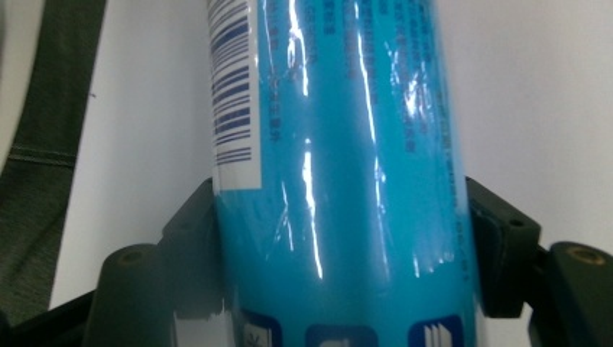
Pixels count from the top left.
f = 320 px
Relative to the camera, the tube at pixel x=340, y=180 sits at a depth of six centimetres.
Between the spot at pixel x=220, y=58 and the spot at pixel x=103, y=68, the one that lies farther from the camera is the spot at pixel x=103, y=68.
The distance from the spot at pixel x=152, y=252 to the tube at pixel x=340, y=180 is four centimetres.
Comparing how far the spot at pixel x=477, y=18 and the spot at pixel x=152, y=252 are from the camera, the farther is the spot at pixel x=477, y=18.
The vector from the spot at pixel x=234, y=113 to the spot at pixel x=343, y=142 has a length of three centimetres.
In camera coordinates, the spot at pixel x=425, y=237 has a depth of six centimetres.
The depth at the spot at pixel x=234, y=113 is seven centimetres.
